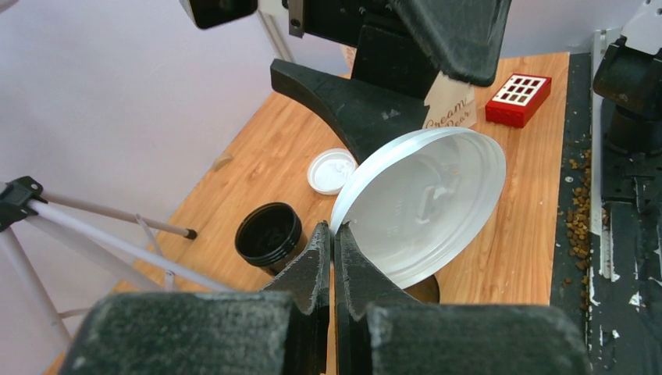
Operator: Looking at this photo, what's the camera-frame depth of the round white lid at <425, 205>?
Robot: 16.3 cm
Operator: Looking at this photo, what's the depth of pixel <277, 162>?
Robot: 72.2 cm
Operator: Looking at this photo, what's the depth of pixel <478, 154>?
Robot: 14.8 cm
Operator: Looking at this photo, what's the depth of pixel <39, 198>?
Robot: 34.8 cm
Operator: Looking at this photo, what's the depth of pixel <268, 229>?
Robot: 48.9 cm
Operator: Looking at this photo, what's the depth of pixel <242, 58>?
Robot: 86.4 cm
